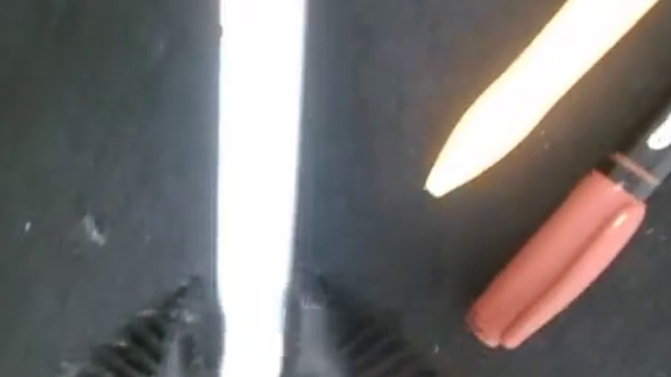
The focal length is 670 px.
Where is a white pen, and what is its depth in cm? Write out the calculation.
Location: (259, 140)
Edge pixels: (218, 128), (298, 130)
Size in the image = √((298 - 218)² + (130 - 128)²) = 80 px
True size ≈ 1.4 cm
Distance from the camera = focal length × true size / size in the image = 670 × 1.4 / 80 = 11.7 cm
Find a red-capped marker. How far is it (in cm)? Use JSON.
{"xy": [558, 264], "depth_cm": 13.5}
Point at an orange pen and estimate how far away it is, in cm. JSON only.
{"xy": [596, 37], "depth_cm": 12.2}
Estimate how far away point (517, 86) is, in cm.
12.6
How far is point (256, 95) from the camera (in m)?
0.115
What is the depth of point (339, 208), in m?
0.139
